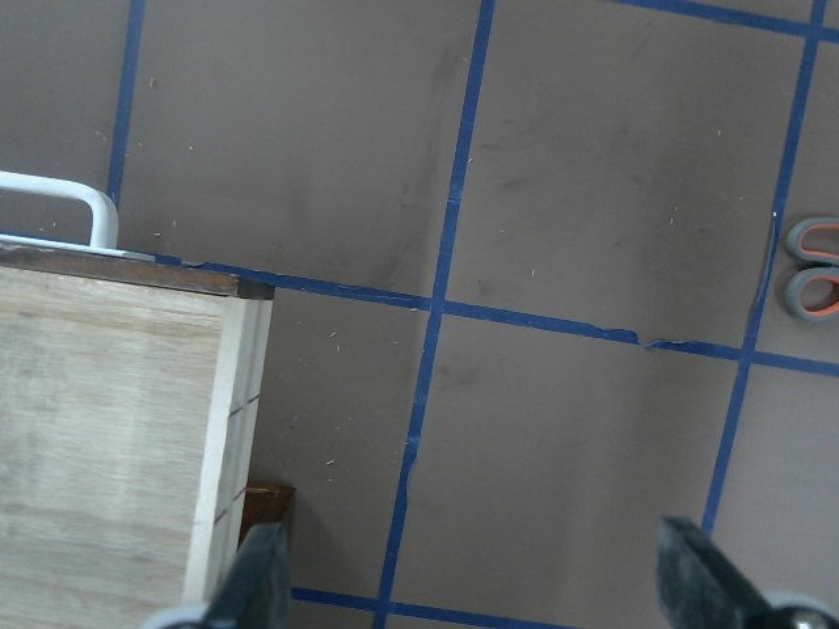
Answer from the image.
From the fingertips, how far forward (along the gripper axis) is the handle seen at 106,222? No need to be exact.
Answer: To be level with the handle seen at 106,222, the gripper must still advance 14 centimeters.
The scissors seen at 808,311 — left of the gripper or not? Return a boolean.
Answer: False
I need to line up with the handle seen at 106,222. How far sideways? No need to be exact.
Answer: The sideways correction needed to align the end effector with the handle seen at 106,222 is 17 centimeters left.
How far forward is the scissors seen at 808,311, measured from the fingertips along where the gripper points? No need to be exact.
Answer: Depth-wise, along the approach, the scissors seen at 808,311 lies in front of the fingers by 30 centimeters.
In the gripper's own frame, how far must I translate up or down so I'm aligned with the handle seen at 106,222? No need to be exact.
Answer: For the arm to point straight at the handle seen at 106,222, its up/down shift in the gripper's own frame is 9 centimeters up.
